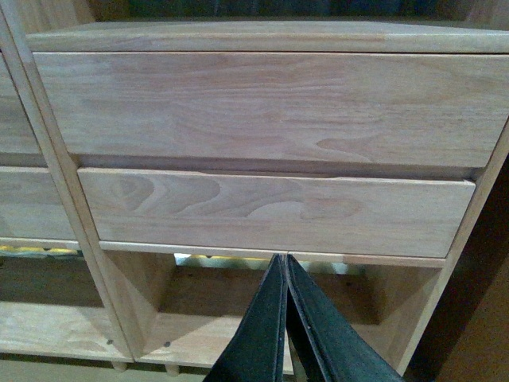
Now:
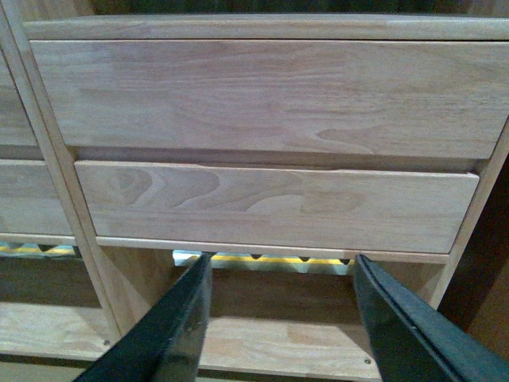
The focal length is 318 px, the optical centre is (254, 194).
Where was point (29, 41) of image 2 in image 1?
[32, 53]
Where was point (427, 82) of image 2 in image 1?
[424, 93]
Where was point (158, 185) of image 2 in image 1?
[160, 192]
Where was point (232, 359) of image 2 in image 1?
hidden
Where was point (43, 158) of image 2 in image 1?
[46, 166]
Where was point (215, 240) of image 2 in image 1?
[217, 245]
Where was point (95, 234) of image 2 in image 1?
[98, 238]
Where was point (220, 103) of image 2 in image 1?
[221, 114]
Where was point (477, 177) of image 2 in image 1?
[473, 185]
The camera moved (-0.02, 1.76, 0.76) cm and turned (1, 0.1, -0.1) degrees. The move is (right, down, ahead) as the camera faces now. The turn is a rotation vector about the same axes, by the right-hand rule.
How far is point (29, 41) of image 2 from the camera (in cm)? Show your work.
Same point in image 1: (32, 53)
Lens distortion: small
Corrected for the turn = (32, 53) rotated by (-1, -0.1, 0.1) degrees = (33, 59)
Parallax in y = 59 - 41 = 18 px
Pixels from centre = 59 - 194 = -135 px
Depth = (focal length · move down - pixels from centre · move ahead) / parallax = (318 · 1.76 - (-135) · 0.76) / 18 = (559.68 - (-102.6)) / 18 = 662.28 / 18 = 36.8 cm
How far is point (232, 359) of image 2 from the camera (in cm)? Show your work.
Same point in image 1: hidden, so can't triangulate
Depth ≈ 66.2 cm
